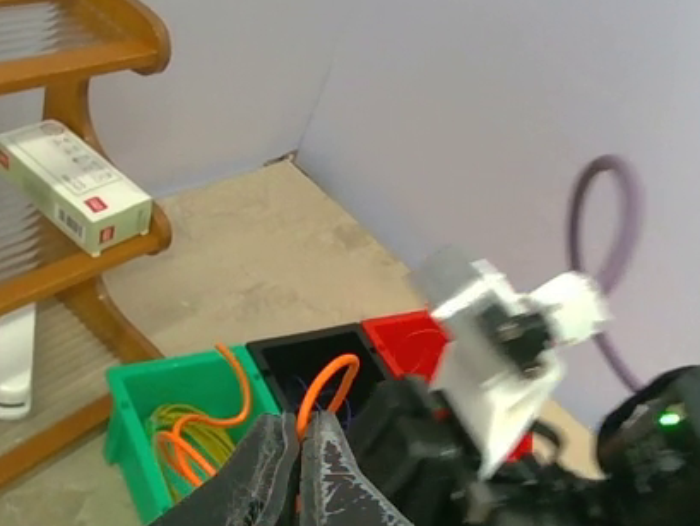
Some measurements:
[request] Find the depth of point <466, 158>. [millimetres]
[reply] 862 mm
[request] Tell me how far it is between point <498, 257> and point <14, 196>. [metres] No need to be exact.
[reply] 0.54 m
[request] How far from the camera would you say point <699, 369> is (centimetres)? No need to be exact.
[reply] 27 cm
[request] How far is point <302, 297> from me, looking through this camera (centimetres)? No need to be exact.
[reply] 81 cm
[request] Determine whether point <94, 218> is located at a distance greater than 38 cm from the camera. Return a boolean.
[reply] true
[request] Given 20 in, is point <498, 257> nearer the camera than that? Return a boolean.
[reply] false
